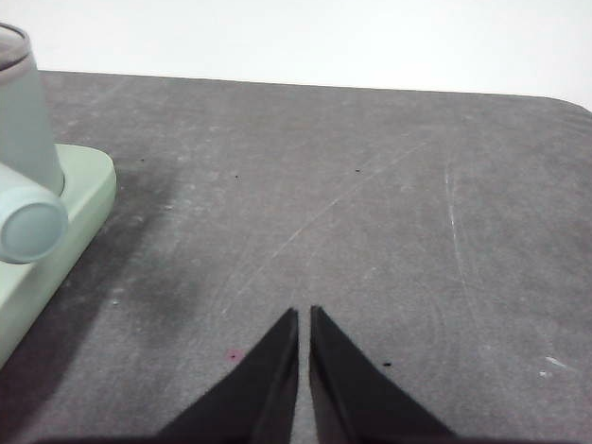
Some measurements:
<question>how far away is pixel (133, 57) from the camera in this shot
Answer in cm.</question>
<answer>Roughly 67 centimeters.</answer>
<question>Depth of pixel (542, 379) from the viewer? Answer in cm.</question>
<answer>Close to 24 centimeters.</answer>
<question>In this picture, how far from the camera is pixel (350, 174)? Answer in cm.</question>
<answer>Looks like 44 centimeters.</answer>
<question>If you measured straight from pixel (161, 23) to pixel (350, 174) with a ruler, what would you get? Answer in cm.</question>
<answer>Roughly 41 centimeters in a straight line.</answer>
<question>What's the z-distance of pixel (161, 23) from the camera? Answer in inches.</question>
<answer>It's 25 inches away.</answer>
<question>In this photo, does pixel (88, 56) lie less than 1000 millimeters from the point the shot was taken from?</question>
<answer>Yes</answer>
